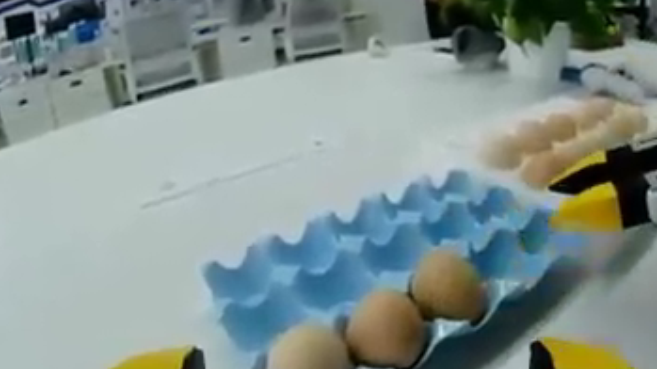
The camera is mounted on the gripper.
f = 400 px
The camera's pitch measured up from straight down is 63°.
